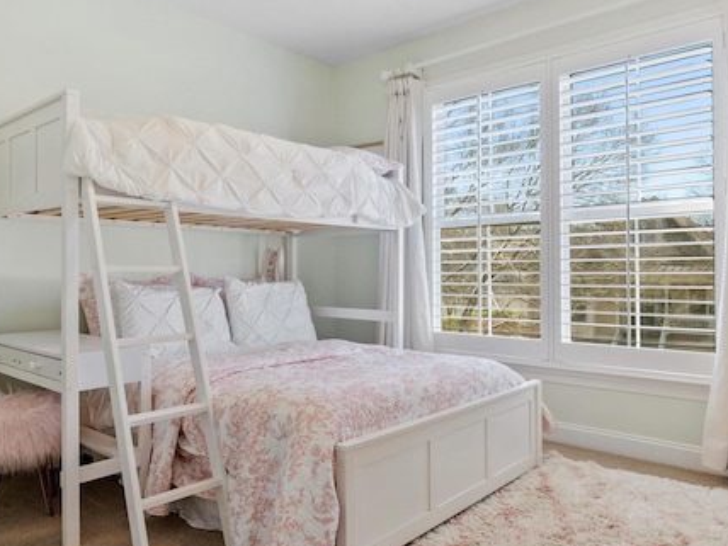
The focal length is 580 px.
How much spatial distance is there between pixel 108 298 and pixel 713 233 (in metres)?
2.84

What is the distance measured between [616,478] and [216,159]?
7.93ft

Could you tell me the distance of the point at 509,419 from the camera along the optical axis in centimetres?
273

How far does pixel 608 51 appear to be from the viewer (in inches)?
131

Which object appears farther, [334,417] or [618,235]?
[618,235]

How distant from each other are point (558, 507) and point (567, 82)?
7.89 feet

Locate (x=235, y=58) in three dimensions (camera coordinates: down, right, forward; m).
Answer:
(-1.46, -0.87, 4.10)

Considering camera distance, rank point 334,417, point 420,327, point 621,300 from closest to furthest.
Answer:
1. point 334,417
2. point 621,300
3. point 420,327

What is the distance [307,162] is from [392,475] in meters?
1.64

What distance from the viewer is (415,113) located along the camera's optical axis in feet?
13.3

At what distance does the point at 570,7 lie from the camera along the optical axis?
3475mm

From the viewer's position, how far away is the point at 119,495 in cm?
276

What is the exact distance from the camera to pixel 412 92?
4.07 metres

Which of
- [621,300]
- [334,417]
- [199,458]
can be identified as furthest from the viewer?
[621,300]

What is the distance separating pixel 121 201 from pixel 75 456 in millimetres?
983

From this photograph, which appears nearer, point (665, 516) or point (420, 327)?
point (665, 516)

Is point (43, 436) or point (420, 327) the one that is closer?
point (43, 436)

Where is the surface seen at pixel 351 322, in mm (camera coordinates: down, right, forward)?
(381, -91, 4463)

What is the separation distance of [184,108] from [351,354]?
197 centimetres

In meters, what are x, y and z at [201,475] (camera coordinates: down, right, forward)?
(0.81, -0.64, 2.32)

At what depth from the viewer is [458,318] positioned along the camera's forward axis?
3903 millimetres

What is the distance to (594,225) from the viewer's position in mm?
3328

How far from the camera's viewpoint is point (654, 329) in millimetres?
3098
